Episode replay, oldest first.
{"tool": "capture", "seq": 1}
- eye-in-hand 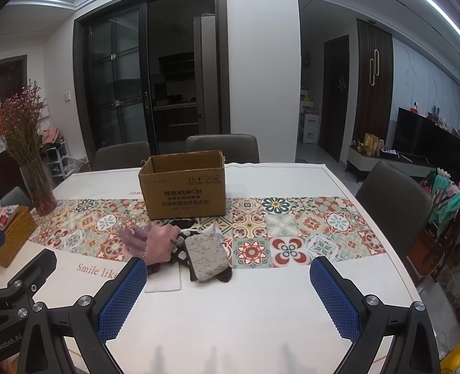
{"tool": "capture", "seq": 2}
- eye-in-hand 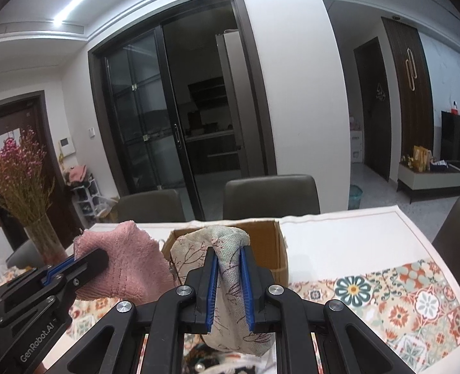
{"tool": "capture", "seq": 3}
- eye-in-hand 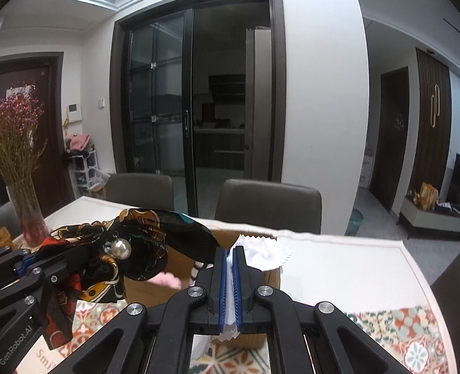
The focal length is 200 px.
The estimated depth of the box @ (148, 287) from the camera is 9 inches.
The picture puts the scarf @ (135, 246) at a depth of 5 inches.
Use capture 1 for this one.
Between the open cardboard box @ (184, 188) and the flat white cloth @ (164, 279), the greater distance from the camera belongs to the open cardboard box.
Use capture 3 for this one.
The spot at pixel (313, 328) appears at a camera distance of 2 inches.
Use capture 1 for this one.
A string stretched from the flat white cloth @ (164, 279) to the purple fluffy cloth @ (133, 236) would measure 5 inches.
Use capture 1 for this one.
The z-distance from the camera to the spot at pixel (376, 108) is 82 inches.
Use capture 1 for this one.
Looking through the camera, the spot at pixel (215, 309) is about 13 inches away.
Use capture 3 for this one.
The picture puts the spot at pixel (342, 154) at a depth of 47 inches.
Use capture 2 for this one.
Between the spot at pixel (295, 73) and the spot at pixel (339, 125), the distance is 19 inches.
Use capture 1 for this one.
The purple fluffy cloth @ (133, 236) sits 15 inches from the camera.
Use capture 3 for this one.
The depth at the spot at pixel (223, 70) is 123 inches.
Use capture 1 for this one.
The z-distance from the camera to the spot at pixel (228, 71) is 56 inches.
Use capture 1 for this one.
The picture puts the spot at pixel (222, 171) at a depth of 20 inches.
